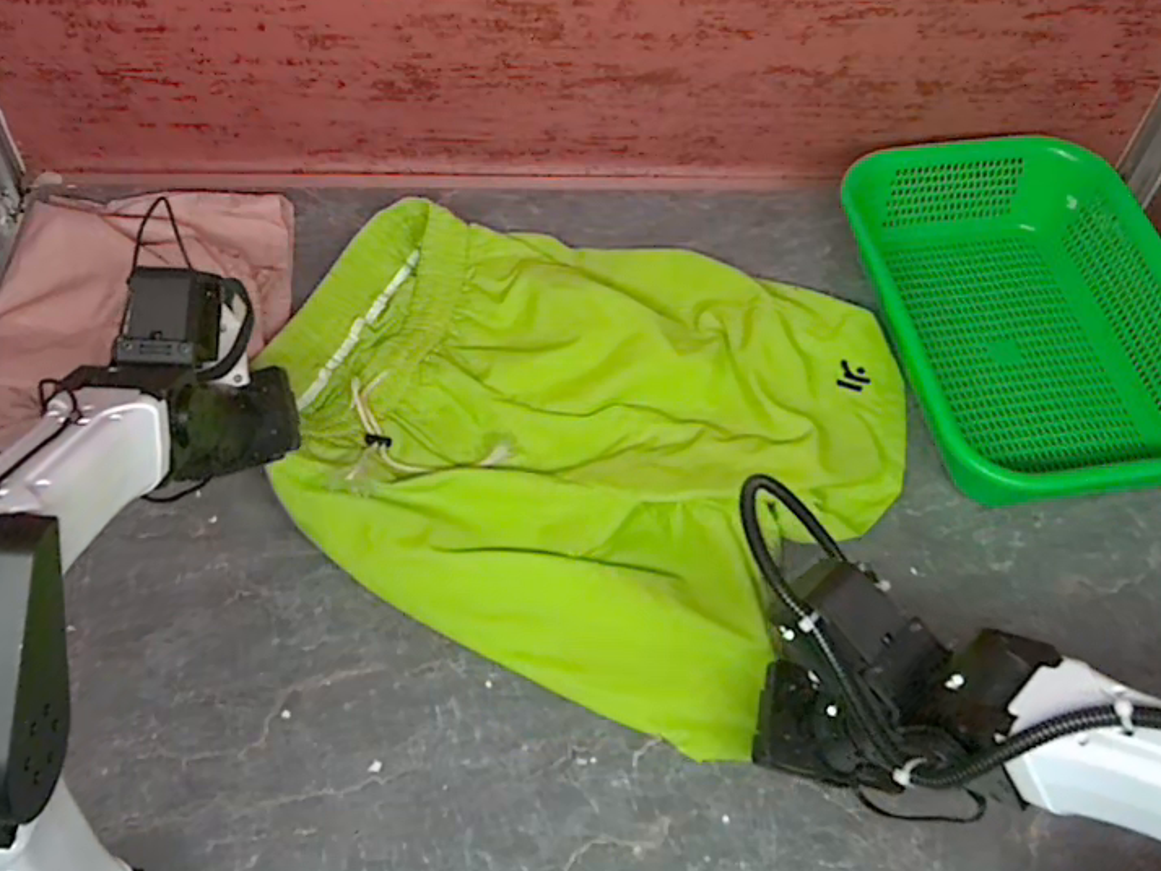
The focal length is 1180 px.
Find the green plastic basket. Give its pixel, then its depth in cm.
(1047, 342), 110.7 cm
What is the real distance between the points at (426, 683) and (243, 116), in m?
0.609
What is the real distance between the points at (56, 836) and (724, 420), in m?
0.641
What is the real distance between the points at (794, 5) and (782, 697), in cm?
62.4
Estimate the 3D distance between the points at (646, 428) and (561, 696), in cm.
23.9
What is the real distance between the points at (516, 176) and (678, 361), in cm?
32.4
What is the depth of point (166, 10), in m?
1.103
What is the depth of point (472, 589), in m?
0.926
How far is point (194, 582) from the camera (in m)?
0.954
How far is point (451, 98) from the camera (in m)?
1.182
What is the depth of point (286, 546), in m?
0.955
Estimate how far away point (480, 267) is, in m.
1.142
